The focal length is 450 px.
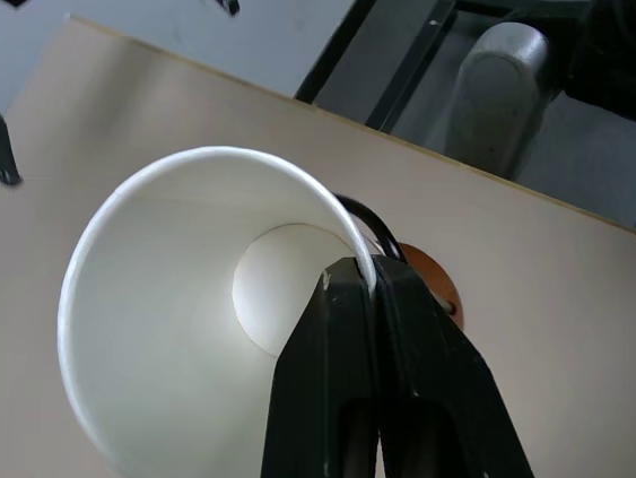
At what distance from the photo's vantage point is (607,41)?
1.191 ft

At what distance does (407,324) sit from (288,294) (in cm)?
8.8

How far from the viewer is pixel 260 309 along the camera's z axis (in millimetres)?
152

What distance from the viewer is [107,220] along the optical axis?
9.0 centimetres

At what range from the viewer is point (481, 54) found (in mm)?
376

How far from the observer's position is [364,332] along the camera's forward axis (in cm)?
6.6

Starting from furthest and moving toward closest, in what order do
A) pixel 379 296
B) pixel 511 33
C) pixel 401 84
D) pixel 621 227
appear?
pixel 401 84 > pixel 511 33 > pixel 621 227 > pixel 379 296

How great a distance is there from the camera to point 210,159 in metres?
0.08

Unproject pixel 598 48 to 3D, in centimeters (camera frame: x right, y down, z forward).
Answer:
(23.6, -16.2, 37.2)

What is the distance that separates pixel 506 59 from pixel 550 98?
0.07 metres

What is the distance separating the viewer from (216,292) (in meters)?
0.14

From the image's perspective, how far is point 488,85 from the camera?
15.30 inches

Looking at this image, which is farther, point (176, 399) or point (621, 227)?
point (621, 227)

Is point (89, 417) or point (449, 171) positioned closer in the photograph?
point (89, 417)

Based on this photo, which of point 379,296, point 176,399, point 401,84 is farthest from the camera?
point 401,84

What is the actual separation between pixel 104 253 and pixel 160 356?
36mm

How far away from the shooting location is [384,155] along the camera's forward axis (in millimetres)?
329

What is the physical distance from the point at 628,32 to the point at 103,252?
0.42 meters

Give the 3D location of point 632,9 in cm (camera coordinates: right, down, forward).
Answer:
(23.5, -17.2, 33.0)

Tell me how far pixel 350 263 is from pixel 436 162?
9.67 inches

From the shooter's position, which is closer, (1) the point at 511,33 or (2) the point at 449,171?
(2) the point at 449,171

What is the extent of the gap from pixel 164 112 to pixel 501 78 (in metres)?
0.31

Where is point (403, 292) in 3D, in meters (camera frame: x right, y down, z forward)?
(0.014, 0.009, 0.073)
